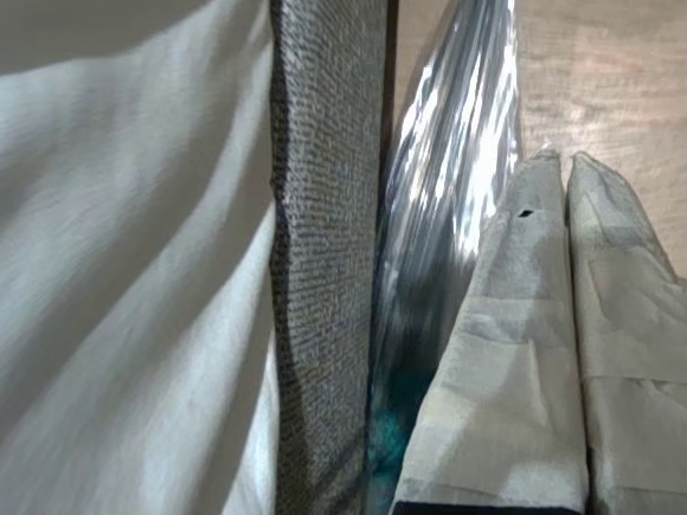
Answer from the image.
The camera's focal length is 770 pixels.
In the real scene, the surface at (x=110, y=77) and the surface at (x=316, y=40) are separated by 16.2 cm, point to point.
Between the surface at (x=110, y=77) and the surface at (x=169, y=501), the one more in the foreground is the surface at (x=110, y=77).
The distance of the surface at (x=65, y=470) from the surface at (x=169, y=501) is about 4.2 cm.
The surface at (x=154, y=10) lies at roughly 20.9 cm from the camera.
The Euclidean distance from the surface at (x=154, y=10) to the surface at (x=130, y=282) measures 7.1 cm.
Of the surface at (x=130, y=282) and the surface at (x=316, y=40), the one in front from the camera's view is the surface at (x=130, y=282).
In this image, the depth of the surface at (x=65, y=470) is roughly 19.4 cm.
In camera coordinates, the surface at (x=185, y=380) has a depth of 24.2 cm.
